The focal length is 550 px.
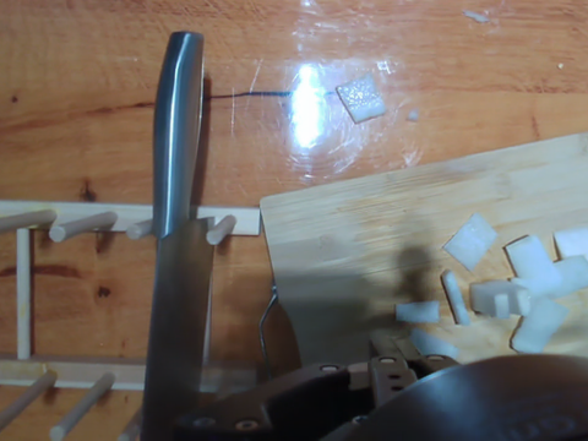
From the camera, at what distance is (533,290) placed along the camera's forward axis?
1.287 feet

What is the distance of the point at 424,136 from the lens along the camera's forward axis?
414 millimetres

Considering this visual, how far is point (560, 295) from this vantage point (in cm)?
39.5

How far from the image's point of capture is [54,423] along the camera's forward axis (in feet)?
1.384

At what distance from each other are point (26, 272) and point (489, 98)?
36.4cm

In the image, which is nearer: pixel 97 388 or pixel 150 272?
pixel 97 388

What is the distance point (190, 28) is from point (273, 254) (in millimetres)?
176

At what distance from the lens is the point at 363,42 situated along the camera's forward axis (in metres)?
0.410

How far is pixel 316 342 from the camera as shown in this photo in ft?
1.333

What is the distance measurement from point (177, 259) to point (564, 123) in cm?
29.9

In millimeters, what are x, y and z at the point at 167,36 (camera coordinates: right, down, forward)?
(-93, -135, 408)

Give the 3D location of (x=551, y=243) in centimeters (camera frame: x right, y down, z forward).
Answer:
(18.6, 1.6, 40.1)

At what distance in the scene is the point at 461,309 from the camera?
0.394 meters

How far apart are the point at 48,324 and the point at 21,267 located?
0.048m

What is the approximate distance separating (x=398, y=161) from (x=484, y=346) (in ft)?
0.491

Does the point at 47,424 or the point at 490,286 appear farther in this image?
the point at 47,424

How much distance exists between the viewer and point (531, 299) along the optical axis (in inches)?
15.44

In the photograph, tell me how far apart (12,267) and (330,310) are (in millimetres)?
238

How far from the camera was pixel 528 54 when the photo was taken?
41.1 cm

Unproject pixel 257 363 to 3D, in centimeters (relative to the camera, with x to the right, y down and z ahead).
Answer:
(-2.8, 10.9, 42.2)
